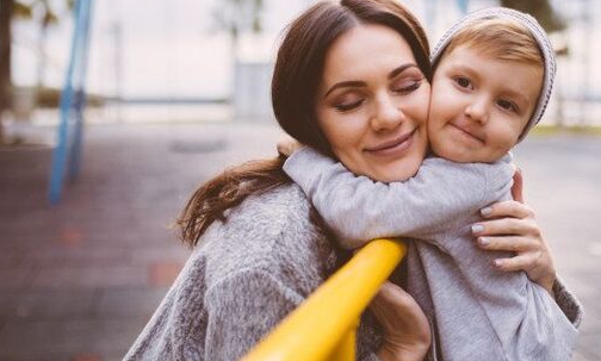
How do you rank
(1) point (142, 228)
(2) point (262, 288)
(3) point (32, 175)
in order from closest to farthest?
(2) point (262, 288)
(1) point (142, 228)
(3) point (32, 175)

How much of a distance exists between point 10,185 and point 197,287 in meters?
7.57

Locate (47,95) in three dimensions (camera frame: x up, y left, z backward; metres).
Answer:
(3.24, 9.69, -27.95)

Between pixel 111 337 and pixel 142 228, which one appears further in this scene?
pixel 142 228

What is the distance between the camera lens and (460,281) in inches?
56.6

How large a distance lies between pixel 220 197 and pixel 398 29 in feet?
1.67

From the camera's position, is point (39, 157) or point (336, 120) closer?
point (336, 120)

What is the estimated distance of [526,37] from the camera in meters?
1.49

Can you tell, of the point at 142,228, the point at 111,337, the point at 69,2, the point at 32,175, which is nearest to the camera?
the point at 111,337

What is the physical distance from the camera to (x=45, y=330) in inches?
138

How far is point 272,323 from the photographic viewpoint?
112 centimetres

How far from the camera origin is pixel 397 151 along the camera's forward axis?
142 cm

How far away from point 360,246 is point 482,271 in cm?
26

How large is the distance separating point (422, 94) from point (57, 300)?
120 inches

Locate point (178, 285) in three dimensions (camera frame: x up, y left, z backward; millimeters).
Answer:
(-187, 217, -1294)

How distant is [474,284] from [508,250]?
0.35 feet

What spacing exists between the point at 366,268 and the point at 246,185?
0.45m

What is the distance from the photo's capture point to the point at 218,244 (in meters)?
1.23

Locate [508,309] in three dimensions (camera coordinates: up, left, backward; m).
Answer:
(-0.26, -0.42, -1.43)

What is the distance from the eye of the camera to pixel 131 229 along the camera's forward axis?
19.3 feet

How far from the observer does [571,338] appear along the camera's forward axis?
1524mm

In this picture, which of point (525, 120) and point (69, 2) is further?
point (69, 2)

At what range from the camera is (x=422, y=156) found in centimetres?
147
